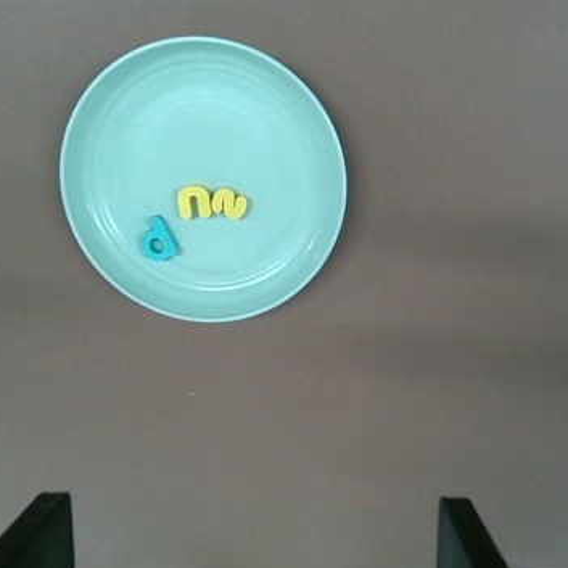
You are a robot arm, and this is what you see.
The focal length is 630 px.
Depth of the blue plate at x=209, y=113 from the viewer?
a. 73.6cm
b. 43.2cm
b
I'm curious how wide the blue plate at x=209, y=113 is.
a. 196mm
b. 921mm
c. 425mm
a
